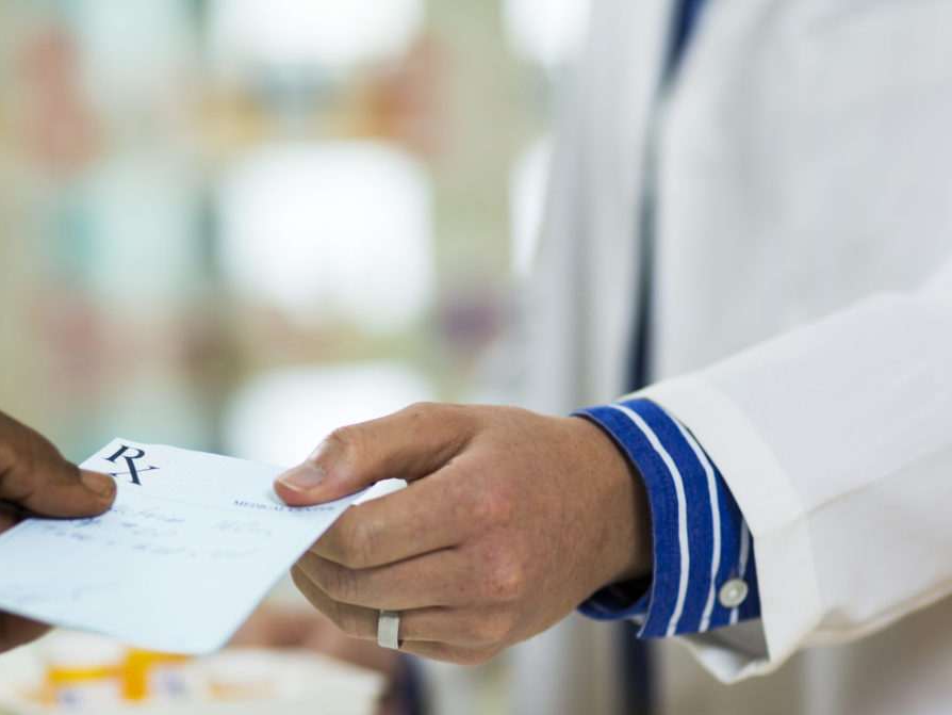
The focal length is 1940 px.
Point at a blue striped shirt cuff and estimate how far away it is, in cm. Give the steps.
Pixel: (679, 532)
Edges: (644, 399), (703, 632)
Apparent size = sqrt((703 - 644)^2 + (632 - 399)^2) = 240 px
True size: about 8.4 cm
Depth = focal length * true size / apparent size = 1940 * 8.4 / 240 = 67.9 cm
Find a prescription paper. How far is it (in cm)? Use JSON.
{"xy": [149, 551], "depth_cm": 60.5}
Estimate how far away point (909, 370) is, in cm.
69.4
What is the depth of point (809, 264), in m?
0.83
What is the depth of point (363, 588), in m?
0.63
